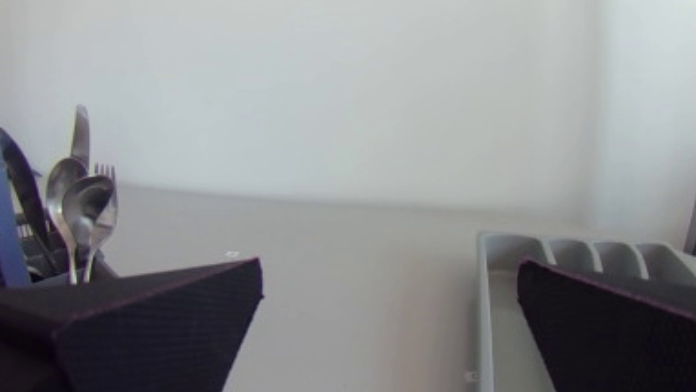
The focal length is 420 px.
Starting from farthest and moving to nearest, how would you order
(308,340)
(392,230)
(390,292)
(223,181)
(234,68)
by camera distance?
(223,181) → (234,68) → (392,230) → (390,292) → (308,340)

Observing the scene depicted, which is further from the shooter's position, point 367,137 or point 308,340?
point 367,137

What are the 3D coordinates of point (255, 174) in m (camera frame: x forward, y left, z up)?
(0.847, 0.192, 0.043)

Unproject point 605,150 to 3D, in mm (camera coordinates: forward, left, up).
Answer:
(738, -532, 88)

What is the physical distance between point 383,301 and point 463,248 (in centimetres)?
20.3

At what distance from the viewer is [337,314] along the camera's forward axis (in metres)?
0.442

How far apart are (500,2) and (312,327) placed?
657mm

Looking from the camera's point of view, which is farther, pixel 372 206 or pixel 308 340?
pixel 372 206

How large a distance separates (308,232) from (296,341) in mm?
291

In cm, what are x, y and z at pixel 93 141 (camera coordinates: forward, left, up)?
(88.2, 63.3, 12.0)

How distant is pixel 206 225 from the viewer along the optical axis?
2.230 ft

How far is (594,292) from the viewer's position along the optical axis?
6.3 cm

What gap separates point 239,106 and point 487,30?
1.686 feet

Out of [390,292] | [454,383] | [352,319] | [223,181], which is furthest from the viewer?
[223,181]

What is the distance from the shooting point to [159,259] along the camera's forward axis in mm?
542

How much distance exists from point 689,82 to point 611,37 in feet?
0.770

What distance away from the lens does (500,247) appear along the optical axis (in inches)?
20.14

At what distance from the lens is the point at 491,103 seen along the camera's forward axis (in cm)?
74.7

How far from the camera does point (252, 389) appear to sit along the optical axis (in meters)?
0.320

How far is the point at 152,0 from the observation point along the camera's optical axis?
0.772 meters

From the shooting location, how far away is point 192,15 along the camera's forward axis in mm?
772

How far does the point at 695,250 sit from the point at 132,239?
961mm
